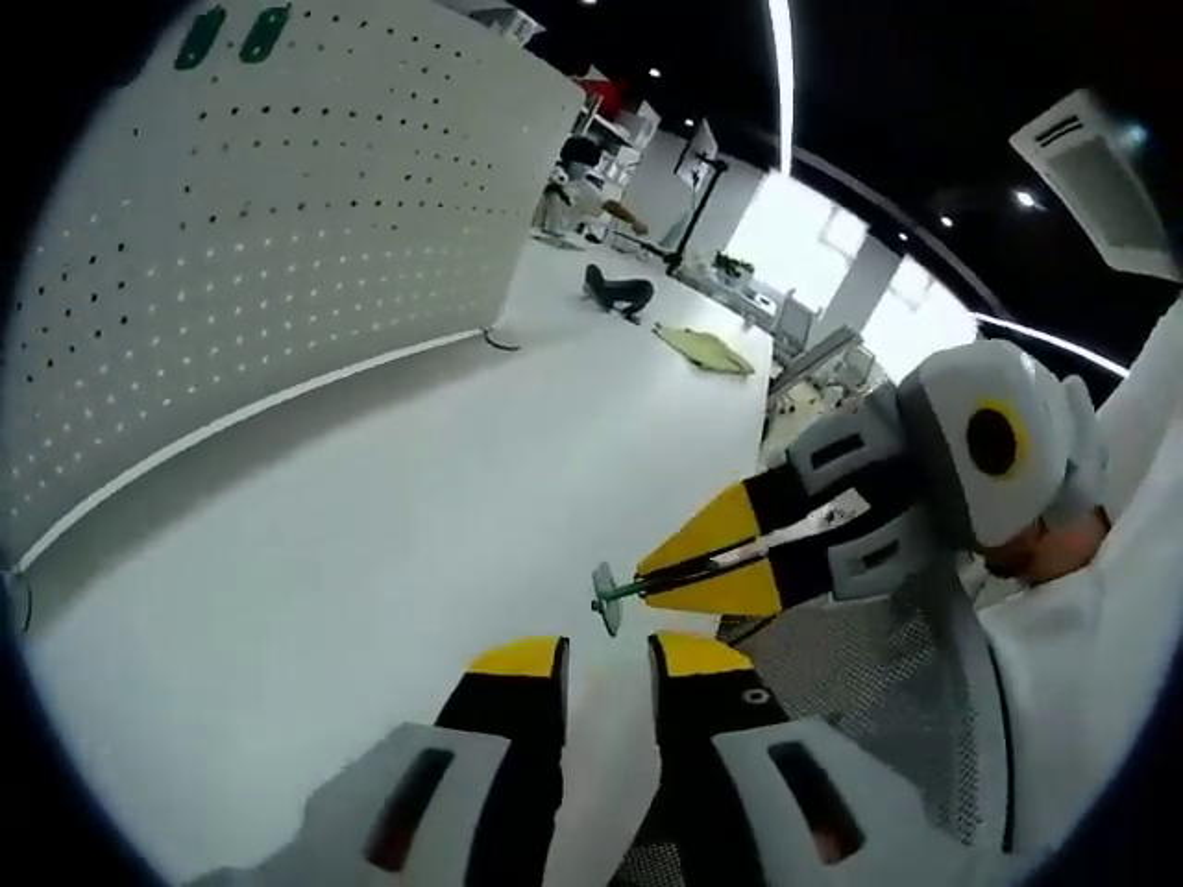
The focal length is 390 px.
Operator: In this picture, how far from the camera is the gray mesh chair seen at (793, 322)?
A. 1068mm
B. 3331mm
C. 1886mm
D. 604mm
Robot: B
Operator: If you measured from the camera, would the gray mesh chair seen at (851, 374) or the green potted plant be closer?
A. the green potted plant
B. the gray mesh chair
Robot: A
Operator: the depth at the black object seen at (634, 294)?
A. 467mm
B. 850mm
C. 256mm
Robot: B
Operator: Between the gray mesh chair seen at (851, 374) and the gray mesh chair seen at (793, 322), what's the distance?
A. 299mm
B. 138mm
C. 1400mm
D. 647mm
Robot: C
